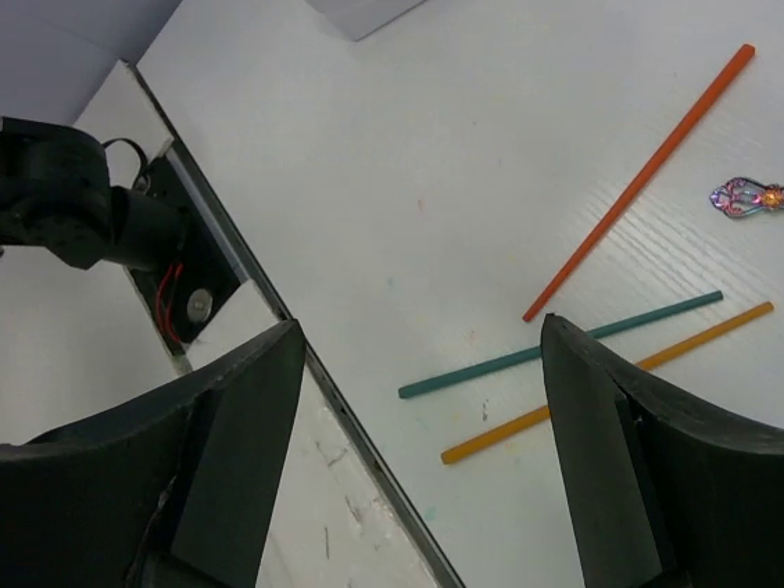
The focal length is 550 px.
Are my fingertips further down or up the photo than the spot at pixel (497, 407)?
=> up
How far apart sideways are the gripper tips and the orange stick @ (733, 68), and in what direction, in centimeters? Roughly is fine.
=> right: 16 cm
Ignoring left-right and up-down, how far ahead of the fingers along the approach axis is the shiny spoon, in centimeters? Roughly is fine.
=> 12 cm
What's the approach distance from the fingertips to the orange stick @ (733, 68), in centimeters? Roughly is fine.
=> 18 cm
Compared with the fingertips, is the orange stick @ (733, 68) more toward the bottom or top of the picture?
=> top
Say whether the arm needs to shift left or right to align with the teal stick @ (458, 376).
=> right
